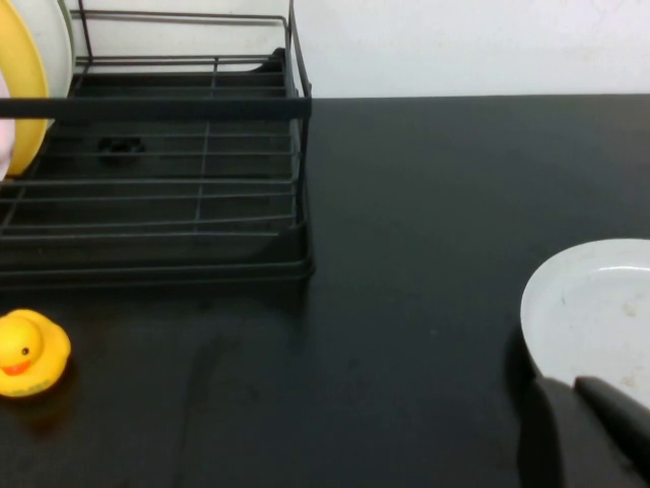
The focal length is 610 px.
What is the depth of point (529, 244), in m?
0.494
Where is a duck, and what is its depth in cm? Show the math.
Location: (35, 346)
Endpoints: (35, 311), (35, 393)
Apparent size = 393 − 311 = 82 px
Real size ≈ 4.8 cm
Depth = focal length × real size / apparent size = 610 × 4.8 / 82 = 35.7 cm
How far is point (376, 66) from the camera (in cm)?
69.8
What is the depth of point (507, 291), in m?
0.451
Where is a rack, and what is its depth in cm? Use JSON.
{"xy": [166, 175], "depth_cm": 52.5}
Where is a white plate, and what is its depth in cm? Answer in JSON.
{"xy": [585, 302], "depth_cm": 43.2}
